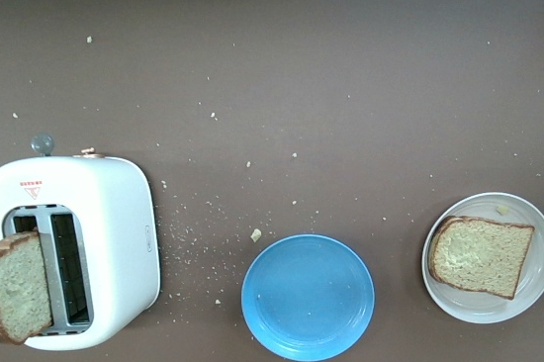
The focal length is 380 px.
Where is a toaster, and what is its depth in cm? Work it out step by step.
Pixel: (87, 202)
Opposite edges: (61, 156), (90, 347)
Apparent span = √((90 − 61)² + (347 − 156)²) = 193 px
Actual span ≈ 21.5 cm
Distance = focal length × actual span ÷ apparent span = 380 × 21.5 ÷ 193 = 42.3 cm
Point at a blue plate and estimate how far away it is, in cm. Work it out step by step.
Pixel: (307, 300)
Opposite edges: (262, 344), (353, 252)
Apparent span = √((353 − 262)² + (344 − 252)²) = 129 px
Actual span ≈ 19.7 cm
Distance = focal length × actual span ÷ apparent span = 380 × 19.7 ÷ 129 = 58.0 cm
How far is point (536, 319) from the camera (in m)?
0.596
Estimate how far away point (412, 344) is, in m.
0.604
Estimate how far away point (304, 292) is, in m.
0.586
